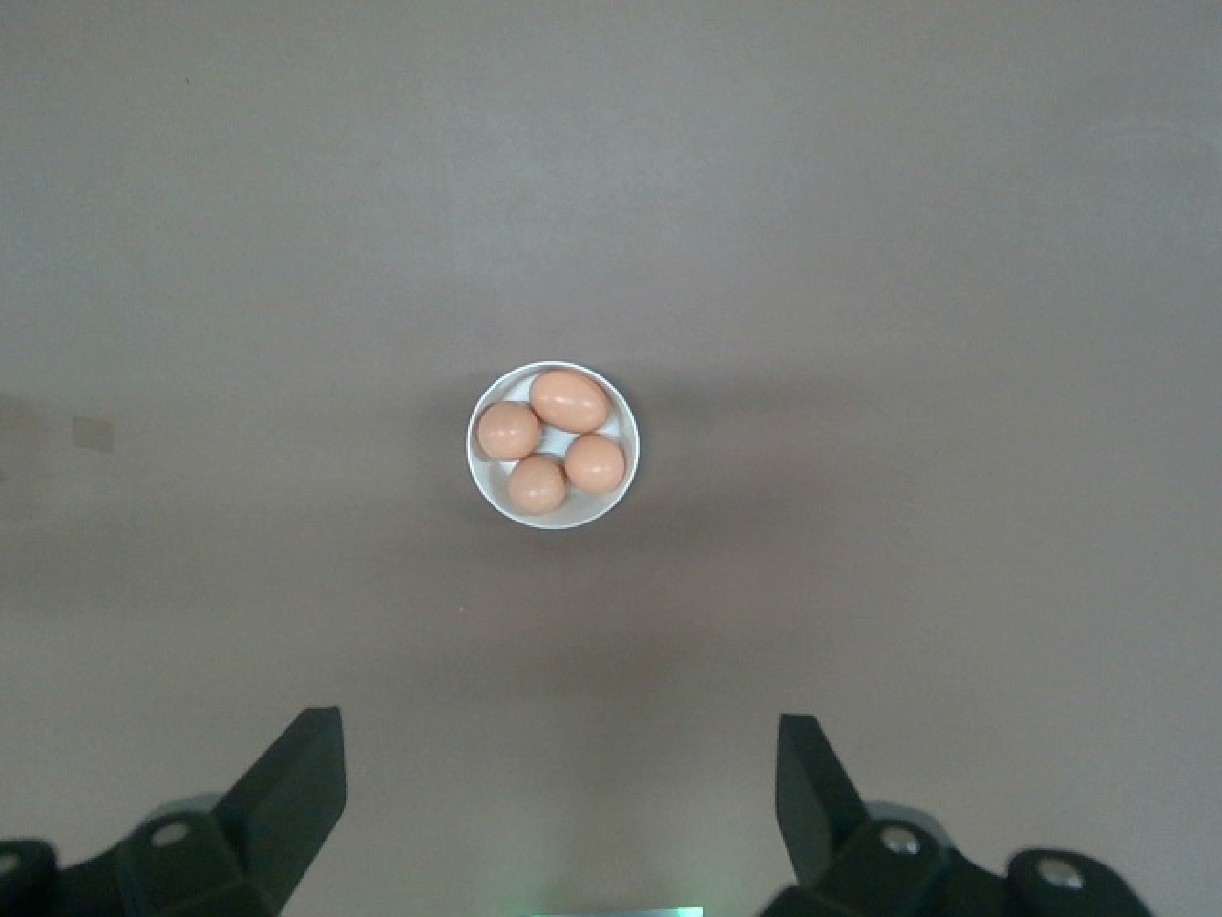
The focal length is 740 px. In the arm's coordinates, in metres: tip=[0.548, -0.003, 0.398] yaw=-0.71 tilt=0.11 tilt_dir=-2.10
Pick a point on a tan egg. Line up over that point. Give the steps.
Tan egg: pixel (569, 402)
Spot straight below the gripper: (584, 432)
Gap right in the image ≈ -0.010 m
Gap up in the image ≈ 0.023 m
Image right, in the arm's axes = (cos(yaw), sin(yaw)) = (cos(-0.71), sin(-0.71)) = (0.758, -0.652)
Image up, in the arm's axes = (-sin(yaw), cos(yaw)) = (0.652, 0.758)
Move = gap right × image right + gap up × image up = -0.010 × (0.758, -0.652) + 0.023 × (0.652, 0.758) = (0.007, 0.024) m
Goal = tip + move = (0.548, -0.003) + (0.007, 0.024) = (0.555, 0.021) m
Distance to move = √(0.007² + 0.024²) = 0.025 m
Lined up before moving (within 0.02 m)? 0.025 ≥ 0.02, so no
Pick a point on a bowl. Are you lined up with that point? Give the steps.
Bowl: pixel (583, 507)
Spot straight below the gripper: (584, 432)
Gap right in the image ≈ -0.002 m
Gap up in the image ≈ -0.053 m
Image right, in the arm's axes = (cos(yaw), sin(yaw)) = (cos(-0.71), sin(-0.71)) = (0.758, -0.652)
Image up, in the arm's axes = (-sin(yaw), cos(yaw)) = (0.652, 0.758)
Move = gap right × image right + gap up × image up = -0.002 × (0.758, -0.652) + (-0.053) × (0.652, 0.758) = (-0.036, -0.039) m
Goal = tip + move = (0.548, -0.003) + (-0.036, -0.039) = (0.512, -0.042) m
Distance to move = √((-0.036)² + (-0.039)²) = 0.053 m
Lined up (within 0.02 m)? 0.053 ≥ 0.02, so no
